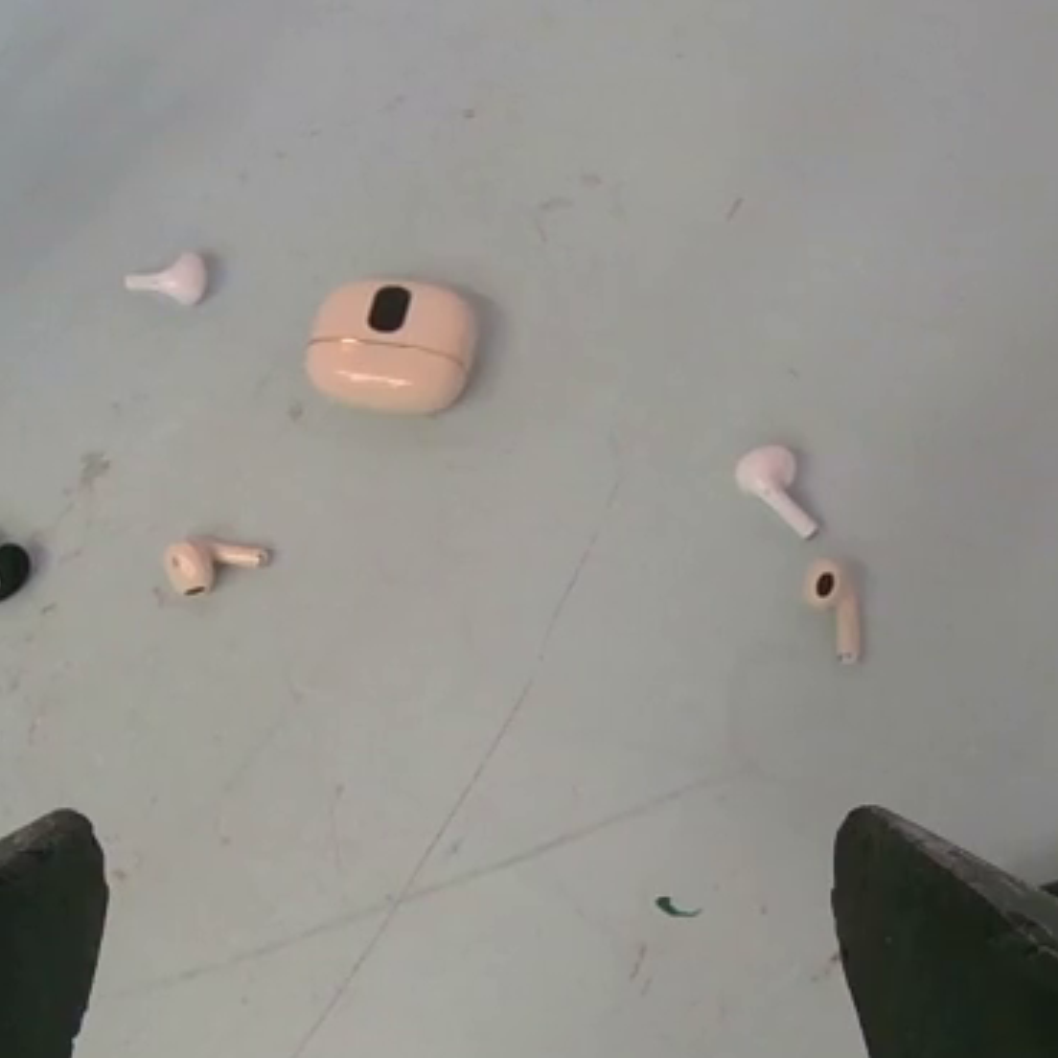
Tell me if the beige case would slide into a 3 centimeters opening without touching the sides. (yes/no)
No
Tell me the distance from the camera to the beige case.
I'd say 39.3 centimeters.
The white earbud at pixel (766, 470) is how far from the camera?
About 38.3 centimeters from the camera.
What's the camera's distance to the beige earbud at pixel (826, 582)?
Somewhere near 36.7 centimeters.
